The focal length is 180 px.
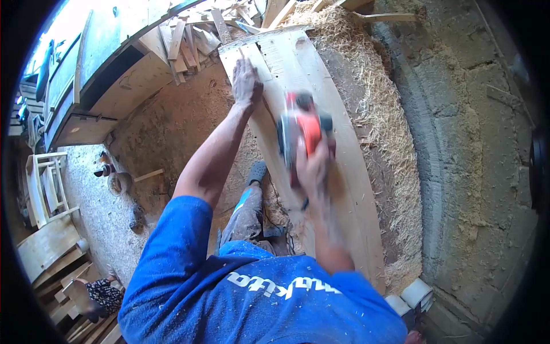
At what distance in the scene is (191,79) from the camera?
1.133m

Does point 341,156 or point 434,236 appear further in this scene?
point 434,236

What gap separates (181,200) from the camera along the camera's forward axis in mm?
235

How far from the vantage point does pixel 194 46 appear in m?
0.925

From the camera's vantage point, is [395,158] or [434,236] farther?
[434,236]

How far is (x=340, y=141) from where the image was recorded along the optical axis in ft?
1.698

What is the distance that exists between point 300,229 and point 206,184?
367mm

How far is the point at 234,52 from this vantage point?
18.23 inches

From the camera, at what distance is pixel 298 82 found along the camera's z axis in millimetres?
487

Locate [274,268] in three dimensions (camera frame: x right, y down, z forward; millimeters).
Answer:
(-2, 203, 320)

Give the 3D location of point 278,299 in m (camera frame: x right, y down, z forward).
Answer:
(0.006, 0.200, 0.216)

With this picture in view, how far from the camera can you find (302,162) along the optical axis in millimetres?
372

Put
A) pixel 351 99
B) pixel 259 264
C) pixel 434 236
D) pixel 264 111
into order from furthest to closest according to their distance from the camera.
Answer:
pixel 434 236 → pixel 351 99 → pixel 264 111 → pixel 259 264

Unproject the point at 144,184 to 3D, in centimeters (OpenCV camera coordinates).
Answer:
(-116.3, 13.9, 124.9)

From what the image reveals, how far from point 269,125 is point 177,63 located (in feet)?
3.164

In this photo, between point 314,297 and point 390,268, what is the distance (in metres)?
0.731

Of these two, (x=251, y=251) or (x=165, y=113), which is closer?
(x=251, y=251)

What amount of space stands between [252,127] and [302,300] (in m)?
0.450

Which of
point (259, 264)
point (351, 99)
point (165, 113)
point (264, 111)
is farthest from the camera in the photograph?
point (165, 113)

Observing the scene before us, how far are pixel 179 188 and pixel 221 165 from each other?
0.302 feet

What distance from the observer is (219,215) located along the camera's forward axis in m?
1.333

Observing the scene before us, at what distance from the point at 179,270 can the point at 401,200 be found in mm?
784

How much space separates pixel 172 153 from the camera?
1236 millimetres
